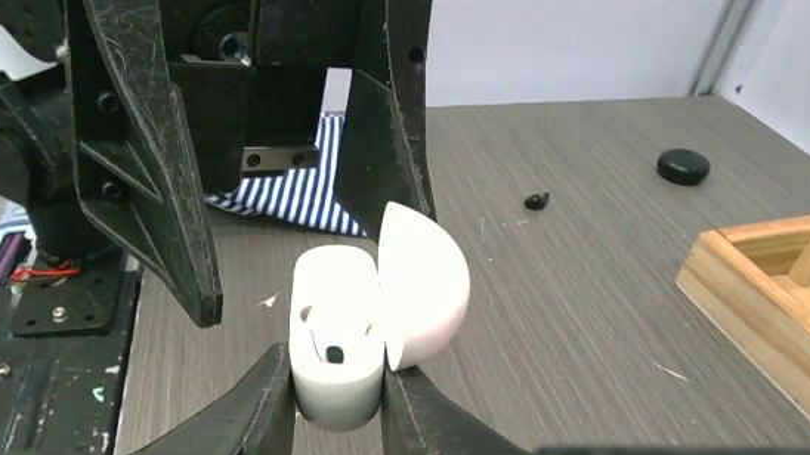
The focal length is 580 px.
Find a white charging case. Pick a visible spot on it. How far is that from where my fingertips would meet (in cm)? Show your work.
Where the fingertips would meet: at (338, 358), depth ~ 14.9 cm
White charging case: at (356, 310), depth ~ 12.9 cm
Forward = object depth - fingertip depth = 12.9 - 14.9 = -2.0 cm
Right of the fingertips ~ 0.4 cm
Down from the fingertips ~ -1.3 cm
Distance = sqrt(forward**2 + right**2 + down**2) = sqrt((-2.0)**2 + 0.4**2 + (-1.3)**2) = 2.4 cm
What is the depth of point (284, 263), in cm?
48.1
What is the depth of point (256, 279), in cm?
46.6
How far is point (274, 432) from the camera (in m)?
0.103
